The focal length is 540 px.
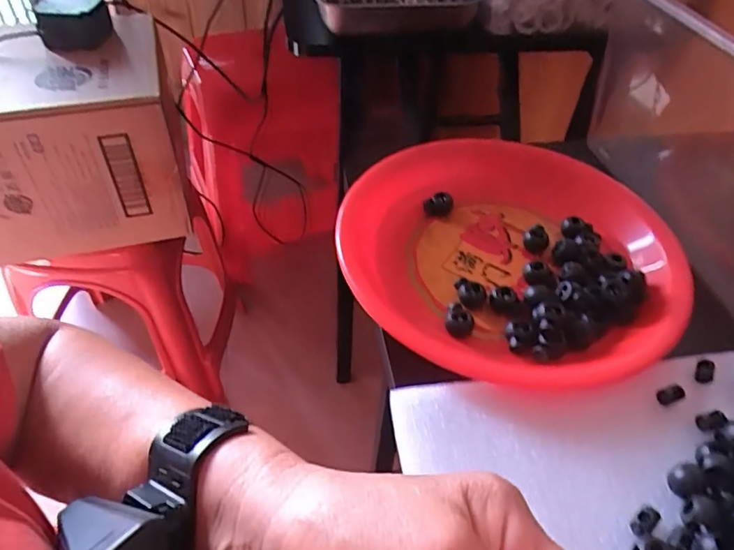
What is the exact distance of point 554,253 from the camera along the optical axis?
38.1 centimetres

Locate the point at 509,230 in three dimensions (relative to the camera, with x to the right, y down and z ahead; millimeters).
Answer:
(106, -33, 404)

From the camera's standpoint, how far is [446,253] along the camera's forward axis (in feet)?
1.25

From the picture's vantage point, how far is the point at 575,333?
330mm

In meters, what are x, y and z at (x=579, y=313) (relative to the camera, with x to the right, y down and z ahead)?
(0.133, 0.024, 0.339)

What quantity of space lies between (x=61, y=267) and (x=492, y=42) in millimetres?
681

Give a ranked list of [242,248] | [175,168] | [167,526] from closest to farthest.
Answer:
1. [167,526]
2. [175,168]
3. [242,248]

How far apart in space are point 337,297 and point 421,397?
937mm

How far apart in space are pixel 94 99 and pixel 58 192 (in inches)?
5.26

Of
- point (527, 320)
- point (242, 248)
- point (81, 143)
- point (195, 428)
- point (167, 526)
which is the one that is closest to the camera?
point (167, 526)

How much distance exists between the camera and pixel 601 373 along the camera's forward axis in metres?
0.30

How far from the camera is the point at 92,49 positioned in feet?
2.31

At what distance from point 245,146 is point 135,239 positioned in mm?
364

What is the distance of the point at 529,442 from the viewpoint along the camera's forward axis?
0.28 meters

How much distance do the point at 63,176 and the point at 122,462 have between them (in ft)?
1.76

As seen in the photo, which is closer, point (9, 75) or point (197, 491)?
point (197, 491)

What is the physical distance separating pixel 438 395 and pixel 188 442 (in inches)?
5.27

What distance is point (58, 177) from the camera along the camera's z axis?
2.204 ft

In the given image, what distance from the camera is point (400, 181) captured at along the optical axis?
425mm

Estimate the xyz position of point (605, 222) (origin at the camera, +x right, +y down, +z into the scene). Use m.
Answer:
(0.176, -0.039, 0.400)

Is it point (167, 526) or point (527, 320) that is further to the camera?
point (527, 320)

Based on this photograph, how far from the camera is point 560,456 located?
11.00 inches

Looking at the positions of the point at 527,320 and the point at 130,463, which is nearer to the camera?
the point at 130,463
